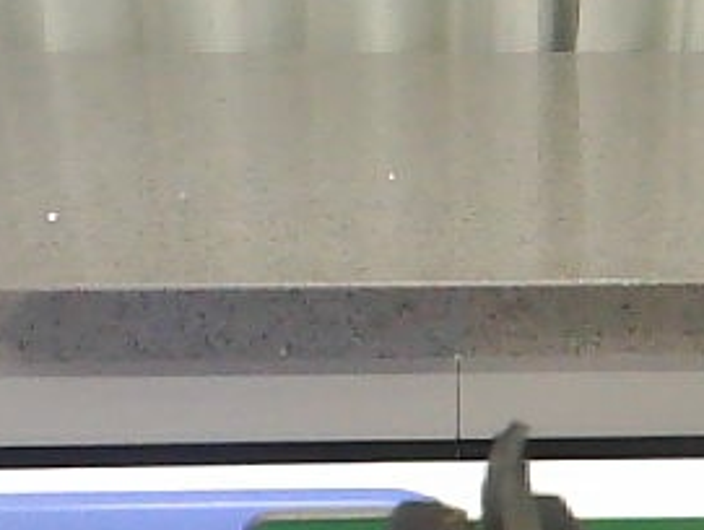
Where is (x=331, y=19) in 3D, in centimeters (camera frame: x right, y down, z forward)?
(-1.9, -23.3, 122.4)

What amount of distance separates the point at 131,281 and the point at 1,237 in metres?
0.110

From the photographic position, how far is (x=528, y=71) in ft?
3.728

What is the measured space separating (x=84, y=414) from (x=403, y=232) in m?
0.189

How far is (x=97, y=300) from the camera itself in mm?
623

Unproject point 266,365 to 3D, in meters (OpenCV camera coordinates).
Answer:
(-0.042, 0.049, 0.630)

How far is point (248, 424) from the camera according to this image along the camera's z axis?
64.4cm

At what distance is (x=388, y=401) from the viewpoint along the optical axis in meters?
0.633

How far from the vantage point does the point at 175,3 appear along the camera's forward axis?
123.6cm

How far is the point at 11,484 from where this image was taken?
2.090 feet

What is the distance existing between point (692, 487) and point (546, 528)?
52.1 cm

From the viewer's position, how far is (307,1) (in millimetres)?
1220

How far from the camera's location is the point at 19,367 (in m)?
0.640

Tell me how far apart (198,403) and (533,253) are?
18.5cm

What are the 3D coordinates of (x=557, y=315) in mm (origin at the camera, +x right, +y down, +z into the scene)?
(99, 24, 608)

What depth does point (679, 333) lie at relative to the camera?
0.606 meters
